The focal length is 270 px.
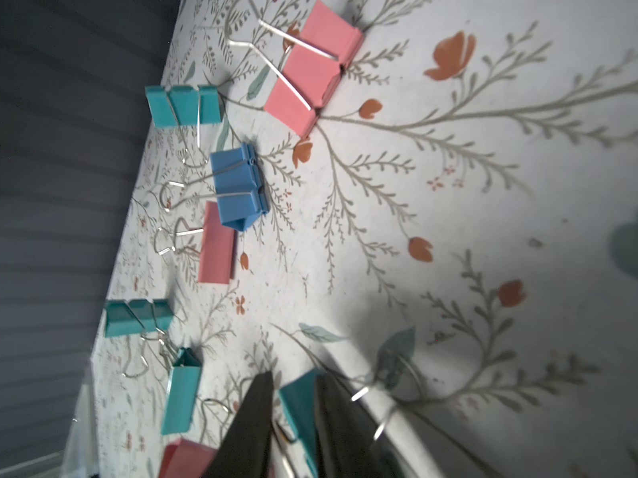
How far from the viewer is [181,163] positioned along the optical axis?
25.9cm

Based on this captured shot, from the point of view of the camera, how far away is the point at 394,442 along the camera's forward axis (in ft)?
0.311

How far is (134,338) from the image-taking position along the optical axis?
305mm

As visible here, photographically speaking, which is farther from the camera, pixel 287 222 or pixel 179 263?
pixel 179 263

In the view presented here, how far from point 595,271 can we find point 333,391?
0.238ft

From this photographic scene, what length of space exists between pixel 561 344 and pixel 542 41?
0.074m

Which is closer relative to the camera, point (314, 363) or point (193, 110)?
point (314, 363)

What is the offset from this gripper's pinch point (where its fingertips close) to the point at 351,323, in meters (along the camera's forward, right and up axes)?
(0.014, 0.021, 0.017)

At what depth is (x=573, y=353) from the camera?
0.228 ft

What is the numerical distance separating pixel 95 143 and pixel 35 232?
0.496ft

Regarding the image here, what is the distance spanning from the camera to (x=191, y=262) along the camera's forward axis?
0.219 metres

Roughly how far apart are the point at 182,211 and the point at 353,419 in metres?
0.232

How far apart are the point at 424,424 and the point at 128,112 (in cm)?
46.4

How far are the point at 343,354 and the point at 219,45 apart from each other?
24.9 cm

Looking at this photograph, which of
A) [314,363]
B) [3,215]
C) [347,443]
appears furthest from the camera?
[3,215]

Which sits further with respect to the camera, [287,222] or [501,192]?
[287,222]

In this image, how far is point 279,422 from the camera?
13.1 centimetres

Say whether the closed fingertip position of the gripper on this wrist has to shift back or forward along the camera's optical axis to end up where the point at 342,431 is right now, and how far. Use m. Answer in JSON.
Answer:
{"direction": "back", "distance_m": 0.026}

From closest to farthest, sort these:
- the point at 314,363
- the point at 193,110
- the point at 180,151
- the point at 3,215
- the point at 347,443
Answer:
1. the point at 347,443
2. the point at 314,363
3. the point at 193,110
4. the point at 180,151
5. the point at 3,215

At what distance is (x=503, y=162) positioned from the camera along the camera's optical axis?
8.2cm

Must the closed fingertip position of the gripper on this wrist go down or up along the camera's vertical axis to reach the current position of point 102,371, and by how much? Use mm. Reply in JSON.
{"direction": "down", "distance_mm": 147}

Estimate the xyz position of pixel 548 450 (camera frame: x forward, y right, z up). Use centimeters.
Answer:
(7.1, 5.4, -4.7)

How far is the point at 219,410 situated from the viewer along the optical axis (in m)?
0.168

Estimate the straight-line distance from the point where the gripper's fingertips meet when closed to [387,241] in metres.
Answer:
0.059

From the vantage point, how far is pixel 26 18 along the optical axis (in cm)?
26.5

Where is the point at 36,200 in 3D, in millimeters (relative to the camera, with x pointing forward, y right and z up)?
(337, -393, 49)

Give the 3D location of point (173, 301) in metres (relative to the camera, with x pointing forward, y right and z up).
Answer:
(0.235, -0.134, -0.053)
